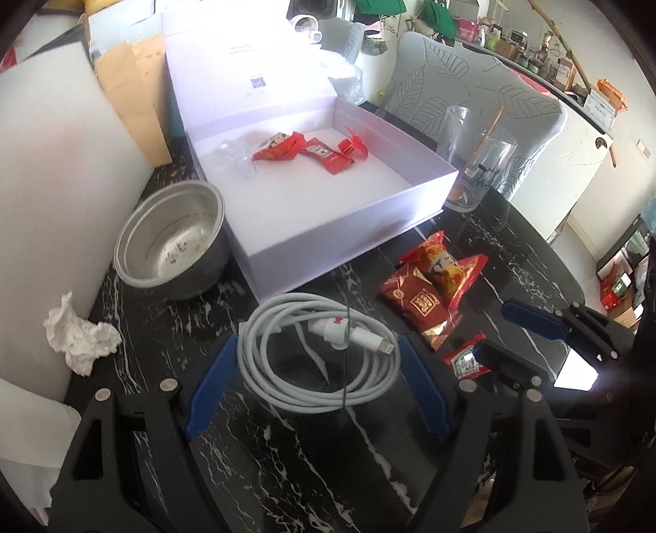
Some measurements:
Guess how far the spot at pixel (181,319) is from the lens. ~6.9 inches.
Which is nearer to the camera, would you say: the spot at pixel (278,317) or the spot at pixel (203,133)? The spot at pixel (278,317).
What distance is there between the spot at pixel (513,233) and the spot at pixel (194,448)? ~15.9 inches.
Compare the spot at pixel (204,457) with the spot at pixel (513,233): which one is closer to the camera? The spot at pixel (204,457).
